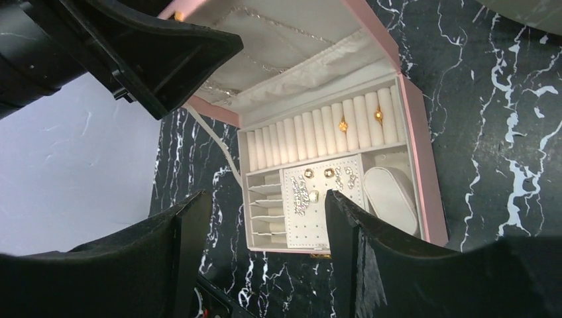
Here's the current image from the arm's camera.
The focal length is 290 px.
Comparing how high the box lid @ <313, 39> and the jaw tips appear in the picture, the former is higher.
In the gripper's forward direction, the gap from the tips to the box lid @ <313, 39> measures 16.4 centimetres.
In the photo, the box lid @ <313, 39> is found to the right of the gripper.
